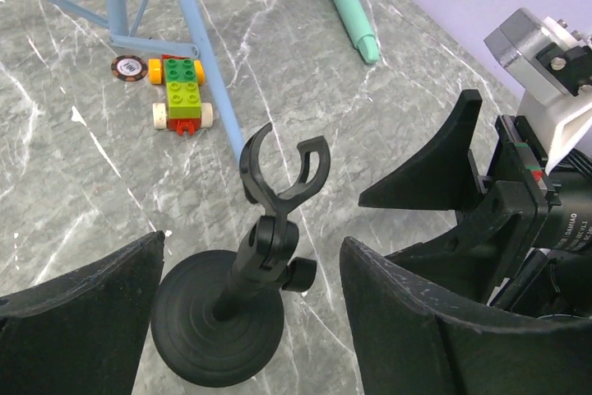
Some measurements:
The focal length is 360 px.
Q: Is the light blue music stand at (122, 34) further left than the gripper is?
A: Yes
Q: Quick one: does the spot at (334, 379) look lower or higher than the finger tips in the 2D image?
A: In the 2D image, the spot at (334, 379) appears lower than the finger tips.
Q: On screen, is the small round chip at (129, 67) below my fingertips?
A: No.
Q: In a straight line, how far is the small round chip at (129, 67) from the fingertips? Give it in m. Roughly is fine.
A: That's about 0.35m.
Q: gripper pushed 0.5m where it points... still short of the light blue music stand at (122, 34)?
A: No
